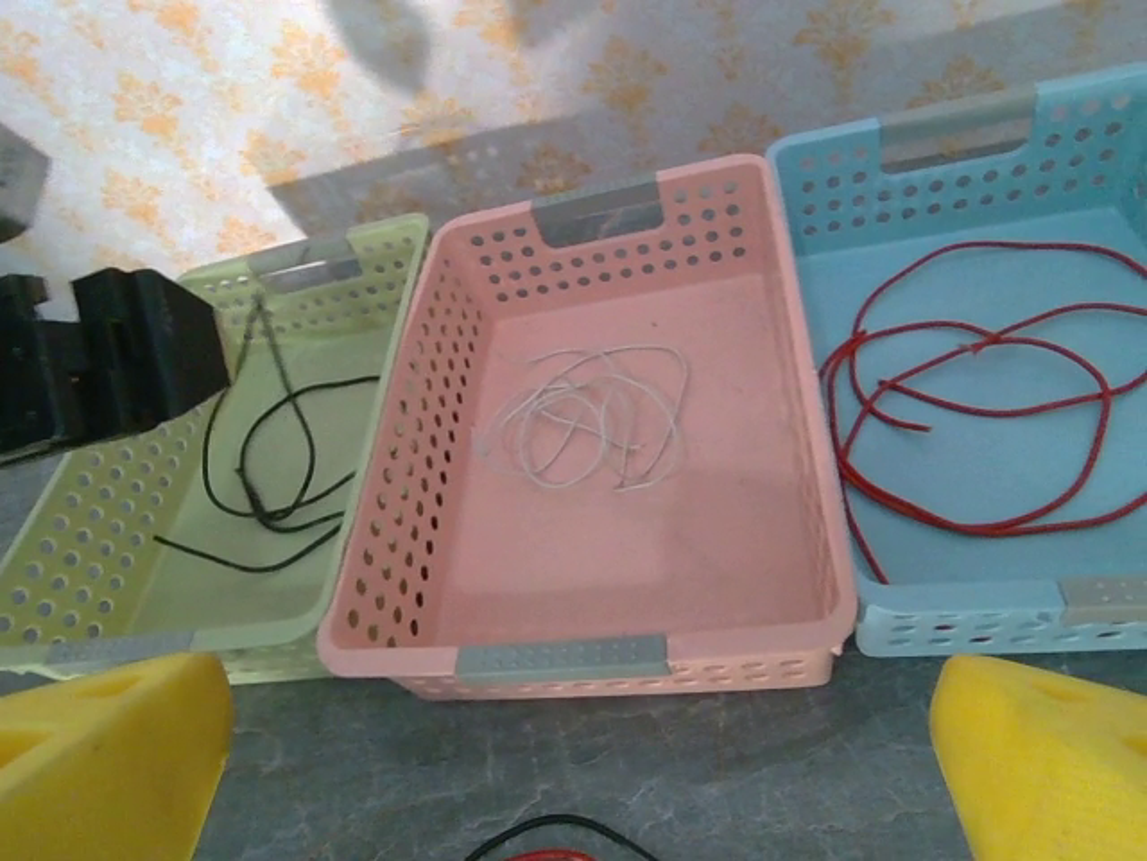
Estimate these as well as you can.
> Suppose the lens faces south horizontally: is the wallpaper more to the east or west of the image centre?
East.
> To put the wallpaper at the image centre by turning the camera, should the camera turn right or left?
Left.
